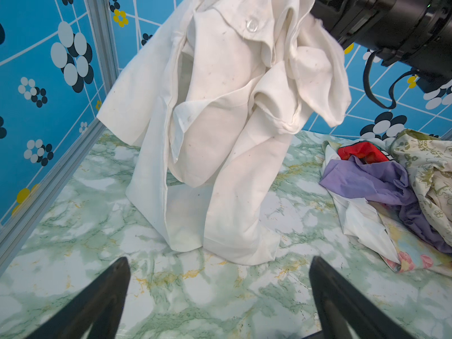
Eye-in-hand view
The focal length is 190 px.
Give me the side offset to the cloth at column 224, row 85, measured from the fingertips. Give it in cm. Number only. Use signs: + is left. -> -1.0
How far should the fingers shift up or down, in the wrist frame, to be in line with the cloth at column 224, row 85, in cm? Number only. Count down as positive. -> -6.4
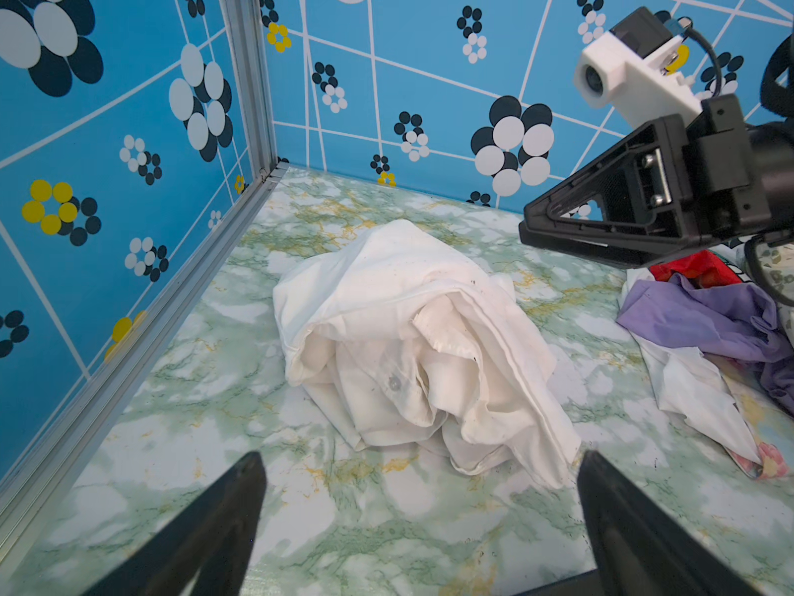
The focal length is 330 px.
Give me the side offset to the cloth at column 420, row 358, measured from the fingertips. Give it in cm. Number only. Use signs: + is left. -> -0.6
